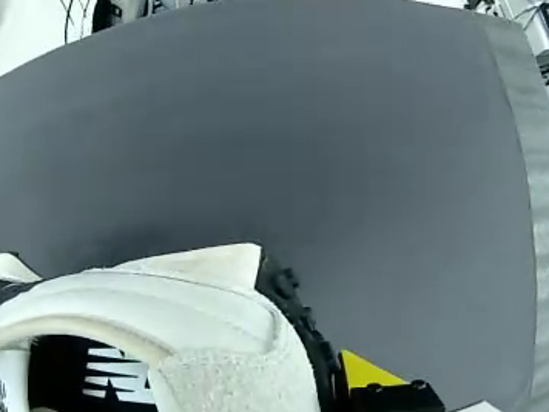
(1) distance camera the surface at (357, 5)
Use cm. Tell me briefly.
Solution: Its depth is about 44.0 cm.
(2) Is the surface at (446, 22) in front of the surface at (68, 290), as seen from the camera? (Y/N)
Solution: N
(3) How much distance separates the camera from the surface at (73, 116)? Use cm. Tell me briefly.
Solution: It's about 42.5 cm away.
